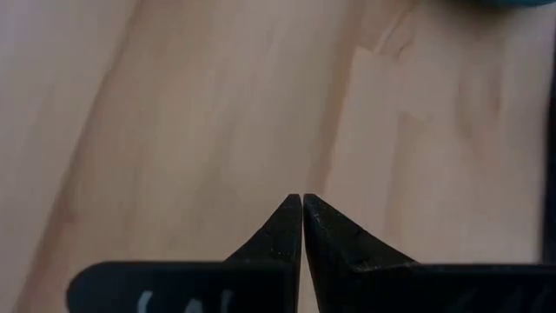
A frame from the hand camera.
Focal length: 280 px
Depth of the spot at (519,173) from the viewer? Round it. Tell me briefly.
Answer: Seen from the camera, the spot at (519,173) lies at a depth of 24 centimeters.
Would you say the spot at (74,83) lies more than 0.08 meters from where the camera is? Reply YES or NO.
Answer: YES
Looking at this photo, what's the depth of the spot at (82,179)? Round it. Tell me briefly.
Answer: The distance from the camera to the spot at (82,179) is 14 centimeters.
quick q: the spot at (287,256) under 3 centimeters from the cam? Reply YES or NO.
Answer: NO
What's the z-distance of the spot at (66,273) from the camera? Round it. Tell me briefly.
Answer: Measured from the camera, the spot at (66,273) is 13 centimeters away.
